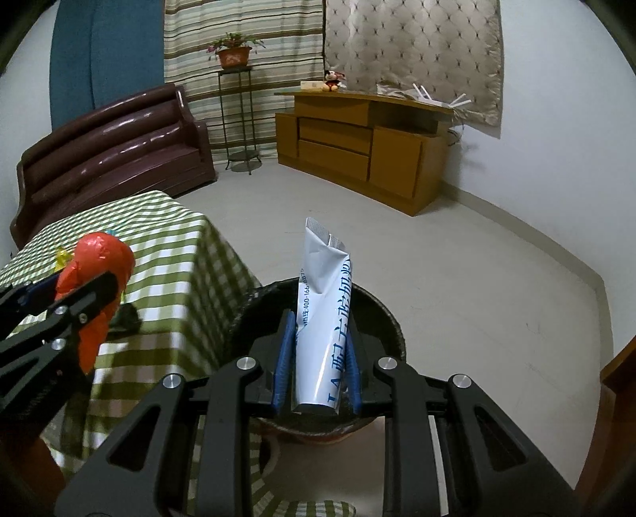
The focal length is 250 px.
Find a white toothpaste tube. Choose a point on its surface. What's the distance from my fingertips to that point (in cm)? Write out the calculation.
Where the fingertips would meet: at (320, 325), depth ≈ 12.9 cm
White toothpaste tube: at (324, 314), depth ≈ 10.6 cm
Forward = object depth − fingertip depth = 10.6 − 12.9 = -2.3 cm
Right of the fingertips ≈ 0.2 cm
Down from the fingertips ≈ -1.2 cm
Straight-line distance = √(forward² + right² + down²) = √((-2.3)² + 0.2² + (-1.2)²) = 2.6 cm
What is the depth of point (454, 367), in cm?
68.7
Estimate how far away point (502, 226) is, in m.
1.374
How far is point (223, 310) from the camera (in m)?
0.360
